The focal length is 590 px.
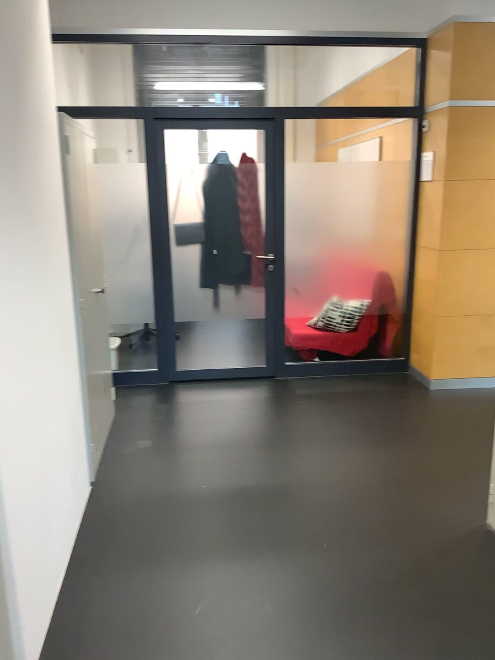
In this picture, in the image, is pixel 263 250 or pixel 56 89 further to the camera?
pixel 263 250

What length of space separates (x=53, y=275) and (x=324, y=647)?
1.73 meters

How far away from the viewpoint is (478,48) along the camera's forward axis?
4084 millimetres

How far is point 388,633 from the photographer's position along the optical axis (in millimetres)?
2058

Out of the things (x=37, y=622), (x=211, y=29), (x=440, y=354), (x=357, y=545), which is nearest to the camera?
(x=37, y=622)

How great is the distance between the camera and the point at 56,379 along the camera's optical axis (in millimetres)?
2393

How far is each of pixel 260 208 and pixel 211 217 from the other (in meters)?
0.40

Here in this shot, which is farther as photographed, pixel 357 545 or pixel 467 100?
pixel 467 100

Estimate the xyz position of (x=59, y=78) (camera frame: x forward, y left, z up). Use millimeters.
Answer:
(4132, 1323, 1766)

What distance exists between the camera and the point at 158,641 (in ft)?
6.68

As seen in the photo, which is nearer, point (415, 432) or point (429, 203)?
point (415, 432)

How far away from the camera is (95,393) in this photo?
333 centimetres

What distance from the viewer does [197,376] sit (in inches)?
191

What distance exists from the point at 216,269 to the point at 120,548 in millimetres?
2628

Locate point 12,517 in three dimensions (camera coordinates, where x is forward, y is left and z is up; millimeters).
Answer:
(1705, 680, -544)

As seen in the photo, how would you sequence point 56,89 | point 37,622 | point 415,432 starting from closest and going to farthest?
point 37,622 → point 415,432 → point 56,89

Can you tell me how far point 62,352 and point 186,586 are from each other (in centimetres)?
107

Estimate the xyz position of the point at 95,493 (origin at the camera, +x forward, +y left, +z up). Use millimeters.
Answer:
(3047, 788, -844)

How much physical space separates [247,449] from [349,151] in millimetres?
2535

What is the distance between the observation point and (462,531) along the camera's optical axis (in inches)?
104

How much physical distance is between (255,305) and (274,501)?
7.13 feet

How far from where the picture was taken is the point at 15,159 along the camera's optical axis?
1.91 metres

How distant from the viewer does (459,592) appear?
2258 mm
